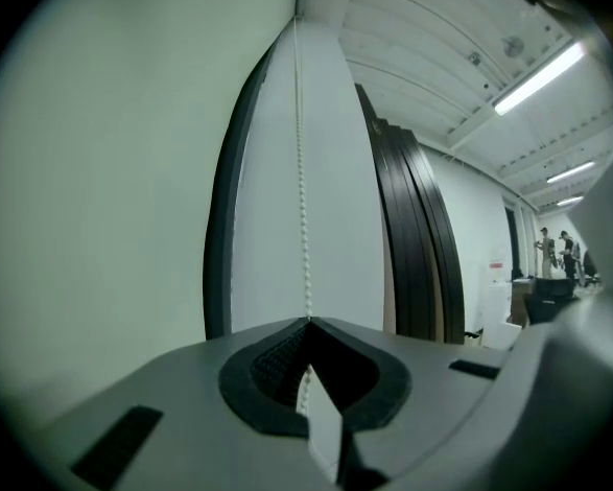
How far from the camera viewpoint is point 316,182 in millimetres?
251

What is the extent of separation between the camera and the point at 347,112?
289 mm

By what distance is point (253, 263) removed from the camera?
220 mm

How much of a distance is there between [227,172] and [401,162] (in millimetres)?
606

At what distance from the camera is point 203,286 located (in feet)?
0.567

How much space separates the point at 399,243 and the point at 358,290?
17.7cm

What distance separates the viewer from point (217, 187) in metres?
0.192

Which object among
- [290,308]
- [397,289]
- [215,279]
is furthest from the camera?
[397,289]

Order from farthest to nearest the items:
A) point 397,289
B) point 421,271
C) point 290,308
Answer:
1. point 421,271
2. point 397,289
3. point 290,308

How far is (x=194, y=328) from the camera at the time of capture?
150mm

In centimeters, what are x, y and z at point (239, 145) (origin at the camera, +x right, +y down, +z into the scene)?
(-10.5, -15.5, 20.8)

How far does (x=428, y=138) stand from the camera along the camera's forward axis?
1.639 m

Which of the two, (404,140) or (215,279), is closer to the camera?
(215,279)

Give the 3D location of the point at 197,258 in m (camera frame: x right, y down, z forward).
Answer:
(-0.127, 0.016, 0.164)

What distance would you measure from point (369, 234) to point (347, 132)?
221 mm

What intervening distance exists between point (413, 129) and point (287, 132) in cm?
237.2

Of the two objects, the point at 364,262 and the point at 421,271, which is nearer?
the point at 364,262

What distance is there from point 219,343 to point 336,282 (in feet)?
0.641

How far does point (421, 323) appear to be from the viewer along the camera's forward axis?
1.414ft

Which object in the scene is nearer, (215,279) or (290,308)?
(215,279)

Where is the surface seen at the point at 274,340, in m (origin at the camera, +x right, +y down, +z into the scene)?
(-0.016, 0.049, 0.073)

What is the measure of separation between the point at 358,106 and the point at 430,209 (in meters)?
0.444

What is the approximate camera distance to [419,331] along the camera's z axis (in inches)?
16.76
